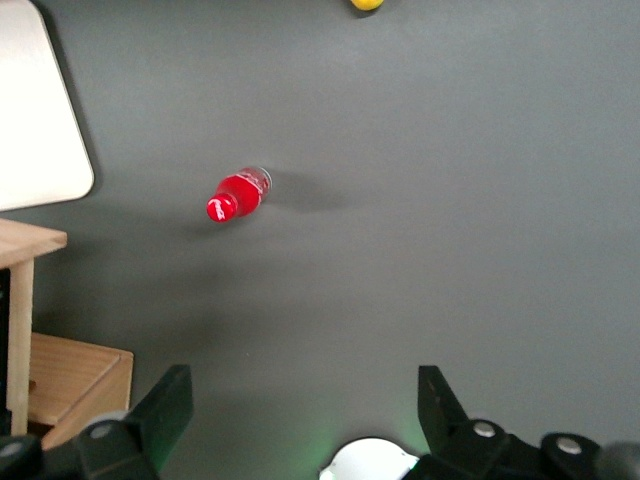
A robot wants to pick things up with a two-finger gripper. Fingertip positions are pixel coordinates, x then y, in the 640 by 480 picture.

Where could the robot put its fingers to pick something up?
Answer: [[217, 181], [247, 218]]

